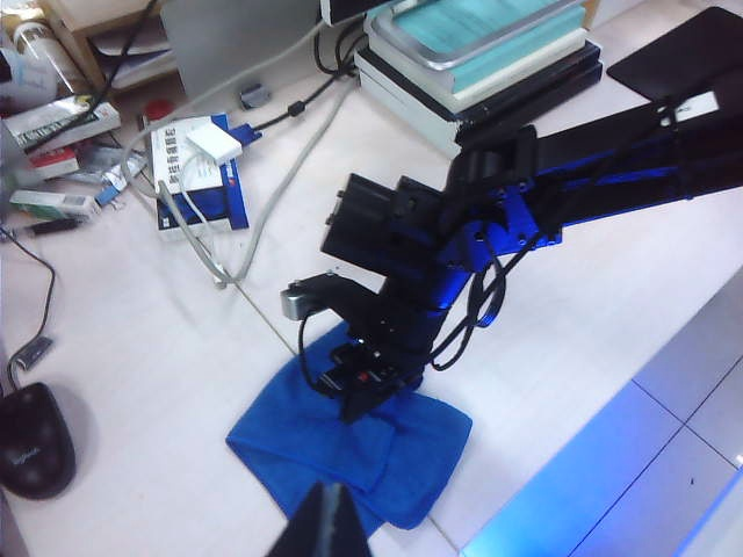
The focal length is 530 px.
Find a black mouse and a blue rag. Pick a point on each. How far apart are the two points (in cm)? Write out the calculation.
Black mouse: at (37, 451), depth: about 44.3 cm
Blue rag: at (396, 457), depth: about 46.7 cm
Gap across the image: about 30.1 cm
Depth gap = 46.7 - 44.3 = 2.4 cm
Distance = sqrt(gap across the image^2 + depth gap^2) = sqrt(30.1^2 + 2.4^2) = 30.2 cm
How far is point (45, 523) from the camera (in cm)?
43.9
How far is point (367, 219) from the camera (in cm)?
35.4
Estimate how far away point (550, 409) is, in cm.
50.3
